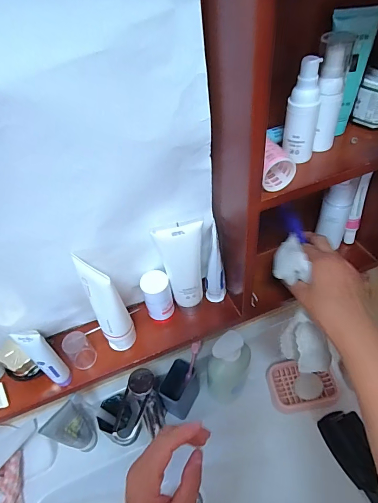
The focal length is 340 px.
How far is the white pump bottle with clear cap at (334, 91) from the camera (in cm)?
33.6
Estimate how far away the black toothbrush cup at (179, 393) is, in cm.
62.9
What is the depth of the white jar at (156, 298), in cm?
45.1
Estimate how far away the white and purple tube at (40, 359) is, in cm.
39.0
